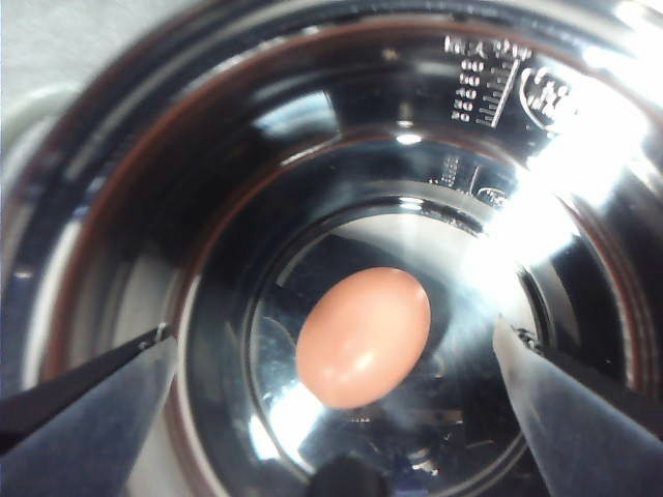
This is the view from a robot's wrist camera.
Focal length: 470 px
Width-wise, the brown egg @ (365, 333) comes in at 0.055 m.
